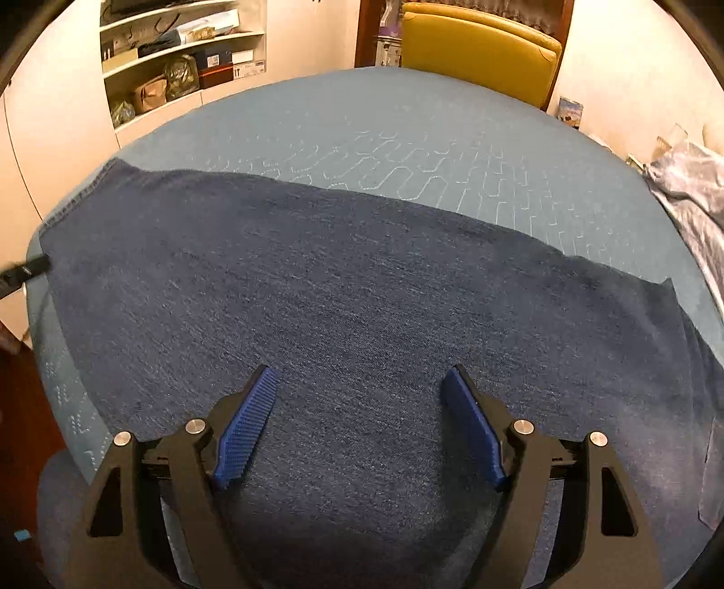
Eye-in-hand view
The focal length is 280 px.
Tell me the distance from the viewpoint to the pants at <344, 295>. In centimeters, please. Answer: 15.0 cm
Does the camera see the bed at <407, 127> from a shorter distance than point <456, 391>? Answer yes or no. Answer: No
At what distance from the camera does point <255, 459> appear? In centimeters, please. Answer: 9.6 cm
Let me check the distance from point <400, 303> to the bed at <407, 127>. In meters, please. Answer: 0.340 m
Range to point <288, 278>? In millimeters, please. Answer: 154 mm
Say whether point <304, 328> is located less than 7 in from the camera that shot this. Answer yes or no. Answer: Yes
